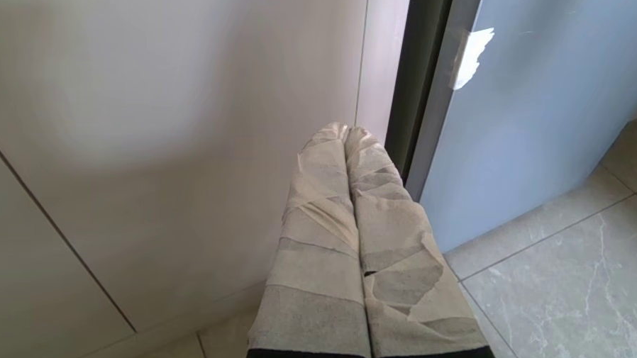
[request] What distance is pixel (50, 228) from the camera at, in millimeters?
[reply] 522 millimeters.
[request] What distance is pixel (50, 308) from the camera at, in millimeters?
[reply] 626 millimeters.
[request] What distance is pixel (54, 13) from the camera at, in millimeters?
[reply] 362 millimeters.
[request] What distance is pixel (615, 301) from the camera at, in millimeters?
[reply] 1073 millimeters.
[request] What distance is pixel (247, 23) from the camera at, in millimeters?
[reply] 475 millimeters.
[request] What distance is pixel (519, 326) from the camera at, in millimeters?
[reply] 1034 millimeters.
